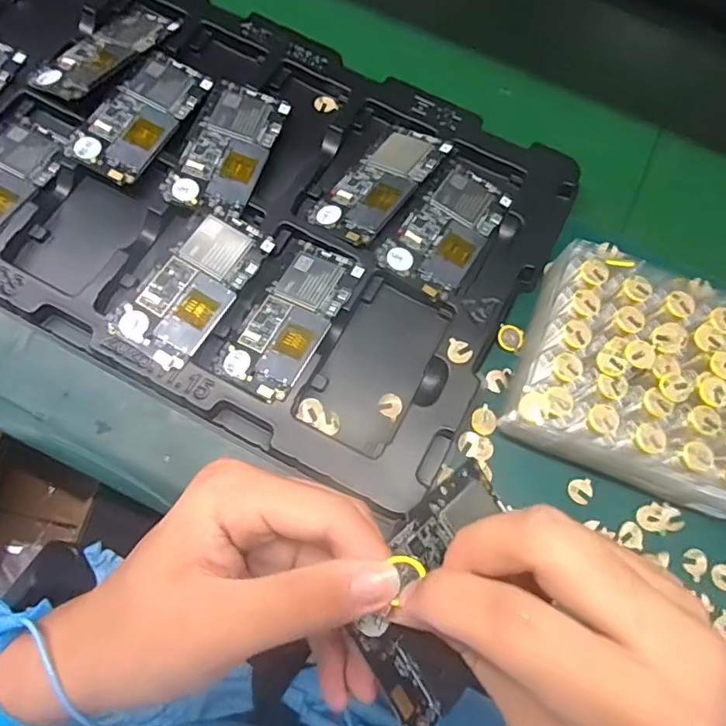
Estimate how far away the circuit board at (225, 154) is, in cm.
44.7
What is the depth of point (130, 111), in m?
0.45
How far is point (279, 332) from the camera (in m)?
0.40
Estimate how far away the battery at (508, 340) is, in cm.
42.6
